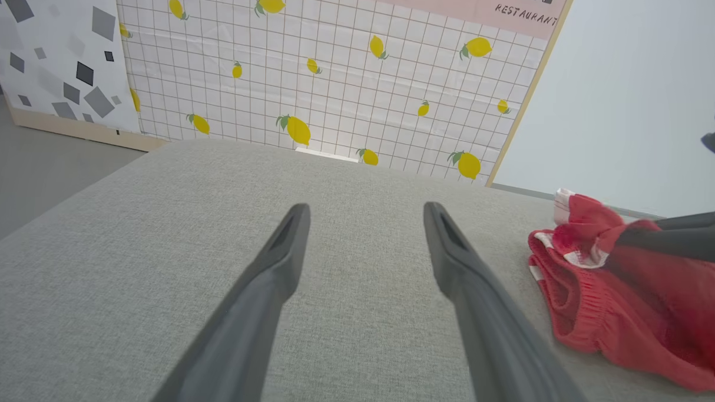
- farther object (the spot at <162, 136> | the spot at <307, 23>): The spot at <162, 136>.
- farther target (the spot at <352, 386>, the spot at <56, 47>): The spot at <56, 47>.
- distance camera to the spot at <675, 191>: 43.1 inches.
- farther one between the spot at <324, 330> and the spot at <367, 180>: The spot at <367, 180>.
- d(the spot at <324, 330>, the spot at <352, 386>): 1.6 inches.
